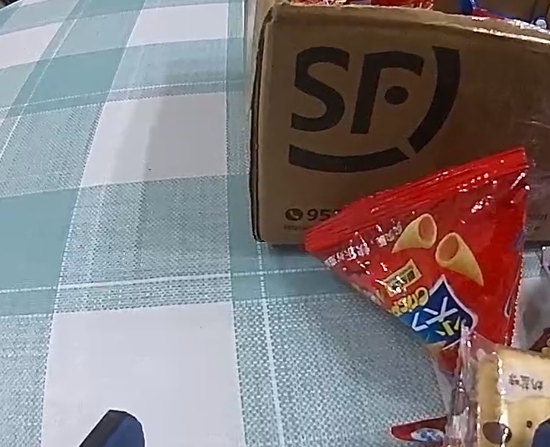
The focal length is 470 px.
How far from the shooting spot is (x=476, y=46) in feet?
0.456

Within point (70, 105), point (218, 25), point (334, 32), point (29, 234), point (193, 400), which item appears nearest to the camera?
point (334, 32)

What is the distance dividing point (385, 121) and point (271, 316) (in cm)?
9.6

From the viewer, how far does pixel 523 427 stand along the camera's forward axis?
11.5cm

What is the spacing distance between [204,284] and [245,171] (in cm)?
7.7

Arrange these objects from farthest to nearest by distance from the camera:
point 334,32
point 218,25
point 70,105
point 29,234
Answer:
point 218,25 → point 70,105 → point 29,234 → point 334,32

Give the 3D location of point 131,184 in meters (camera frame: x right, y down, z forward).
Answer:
(-0.081, -0.023, 0.255)

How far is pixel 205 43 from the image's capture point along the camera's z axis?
366 mm

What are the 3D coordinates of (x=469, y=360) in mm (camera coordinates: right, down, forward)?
(60, 42, 130)

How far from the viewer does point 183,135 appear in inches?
11.17

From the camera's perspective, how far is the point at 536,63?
0.140 m

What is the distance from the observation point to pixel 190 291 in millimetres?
210

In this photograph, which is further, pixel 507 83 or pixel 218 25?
pixel 218 25

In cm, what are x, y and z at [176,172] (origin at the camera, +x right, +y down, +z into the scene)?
(-5.6, -2.9, 26.1)

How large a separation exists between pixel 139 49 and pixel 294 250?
9.57 inches

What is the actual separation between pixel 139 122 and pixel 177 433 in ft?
0.657

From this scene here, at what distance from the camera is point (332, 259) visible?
0.189 meters

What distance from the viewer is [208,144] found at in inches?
10.95

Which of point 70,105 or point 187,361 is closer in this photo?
point 187,361

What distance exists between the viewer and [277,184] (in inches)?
7.35

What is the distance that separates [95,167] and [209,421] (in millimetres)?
167

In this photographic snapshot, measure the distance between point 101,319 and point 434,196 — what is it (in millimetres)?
151

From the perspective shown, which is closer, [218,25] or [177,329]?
[177,329]
